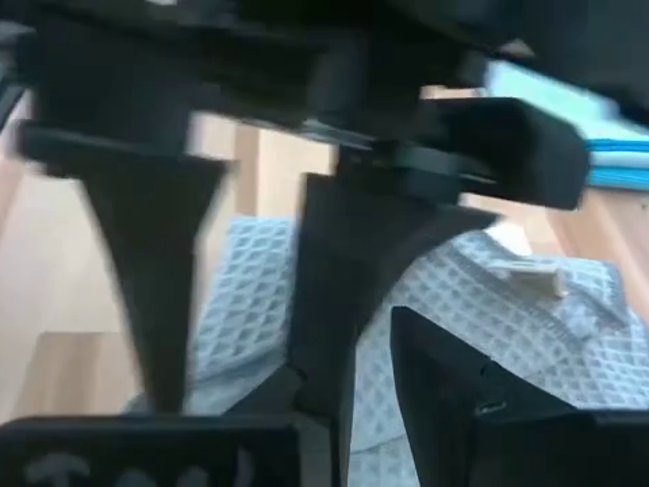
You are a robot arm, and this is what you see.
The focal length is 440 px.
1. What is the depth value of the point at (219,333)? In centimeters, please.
18.2 cm
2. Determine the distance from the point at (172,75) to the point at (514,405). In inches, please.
2.9 in
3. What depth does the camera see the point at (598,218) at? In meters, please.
0.275 m
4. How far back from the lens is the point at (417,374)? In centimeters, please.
8.2 cm
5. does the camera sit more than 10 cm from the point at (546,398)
No
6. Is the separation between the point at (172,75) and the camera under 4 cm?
No
